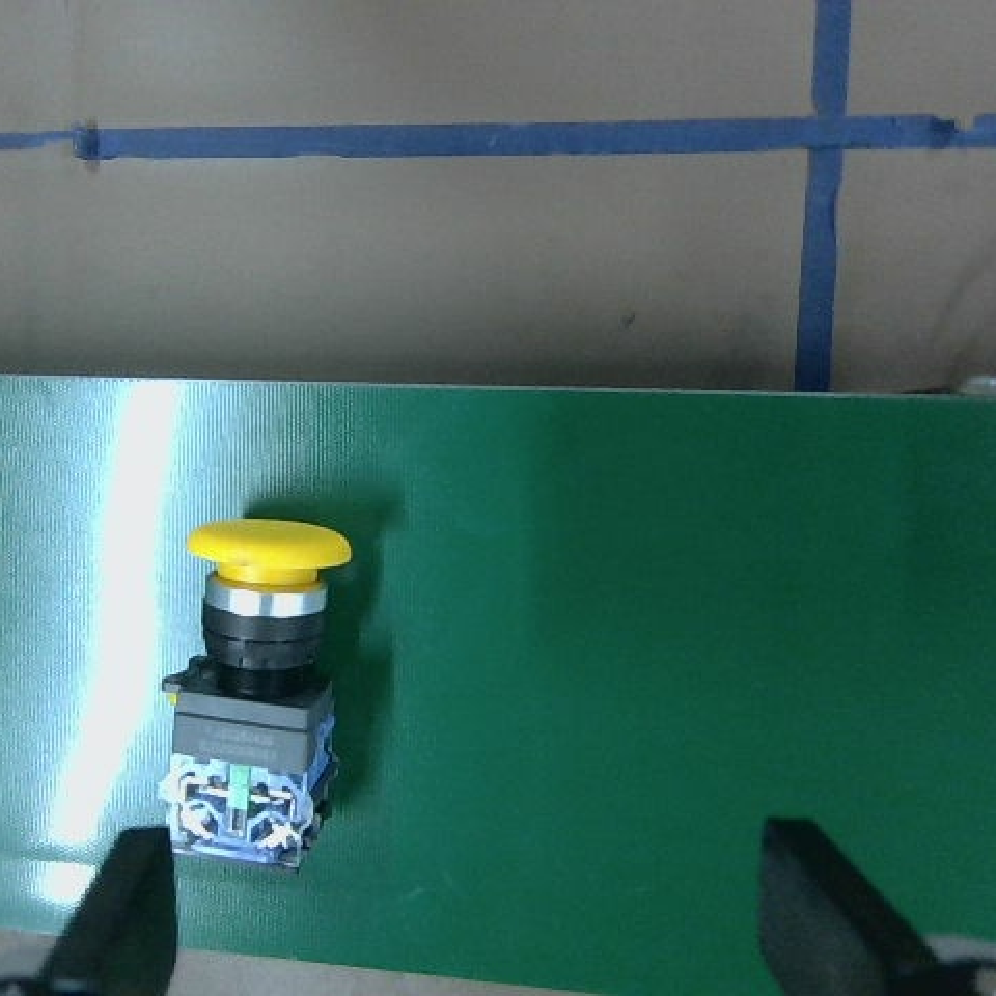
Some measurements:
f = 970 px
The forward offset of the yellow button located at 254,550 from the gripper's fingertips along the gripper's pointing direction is 6.8 cm.
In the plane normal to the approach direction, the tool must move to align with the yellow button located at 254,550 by 4.4 cm to the left and 3.8 cm up.
